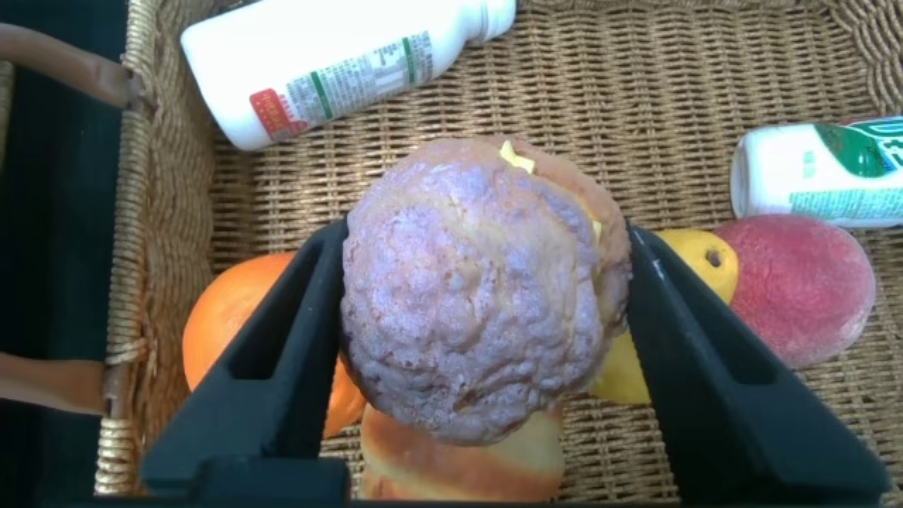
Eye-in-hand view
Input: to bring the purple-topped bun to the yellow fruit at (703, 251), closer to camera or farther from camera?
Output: farther
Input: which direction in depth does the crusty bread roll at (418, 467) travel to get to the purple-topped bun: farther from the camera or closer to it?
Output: closer
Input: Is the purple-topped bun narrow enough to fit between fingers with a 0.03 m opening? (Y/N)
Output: N
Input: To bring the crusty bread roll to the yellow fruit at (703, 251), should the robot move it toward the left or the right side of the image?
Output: right
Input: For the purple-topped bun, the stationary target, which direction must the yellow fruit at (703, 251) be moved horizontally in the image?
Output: left
